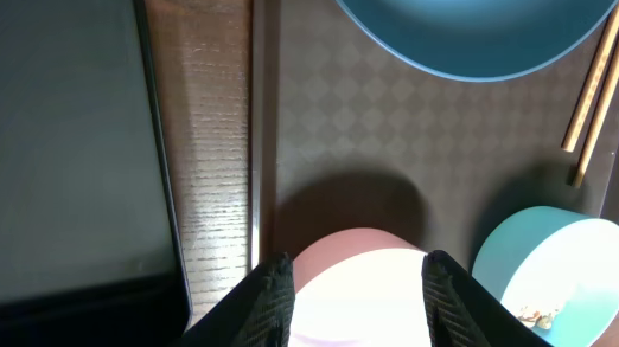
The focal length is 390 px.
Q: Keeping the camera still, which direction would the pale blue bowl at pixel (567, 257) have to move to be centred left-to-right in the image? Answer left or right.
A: left
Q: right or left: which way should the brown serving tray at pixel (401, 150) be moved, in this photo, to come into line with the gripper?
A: left
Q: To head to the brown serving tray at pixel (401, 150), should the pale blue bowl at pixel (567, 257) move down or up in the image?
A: up
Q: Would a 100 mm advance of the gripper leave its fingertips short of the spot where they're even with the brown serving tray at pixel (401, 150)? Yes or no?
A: yes
